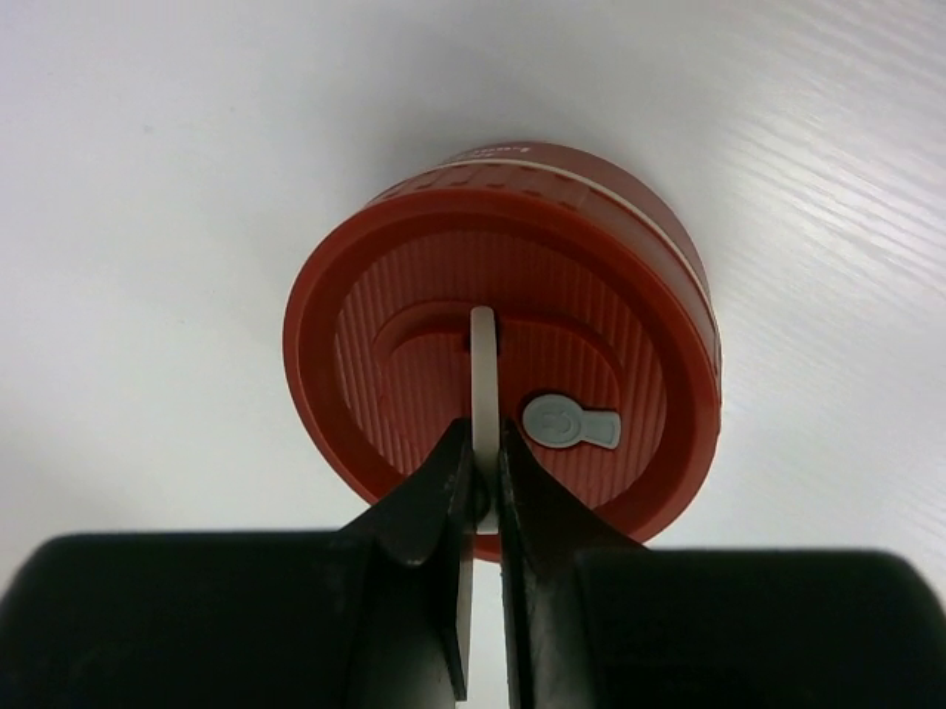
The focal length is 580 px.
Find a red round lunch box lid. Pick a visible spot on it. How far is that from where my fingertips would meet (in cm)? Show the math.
Where the fingertips would meet: at (484, 430), depth ≈ 14.9 cm
Red round lunch box lid: at (540, 232), depth ≈ 12.0 cm
Ahead = object depth - fingertip depth = 12.0 - 14.9 = -2.9 cm
Right of the fingertips ≈ 1.1 cm
Down from the fingertips ≈ -4.5 cm
Straight-line distance = √(ahead² + right² + down²) = √((-2.9)² + 1.1² + (-4.5)²) = 5.5 cm
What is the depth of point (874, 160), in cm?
14.5
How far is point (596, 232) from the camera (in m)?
0.117
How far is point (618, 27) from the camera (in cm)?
14.7
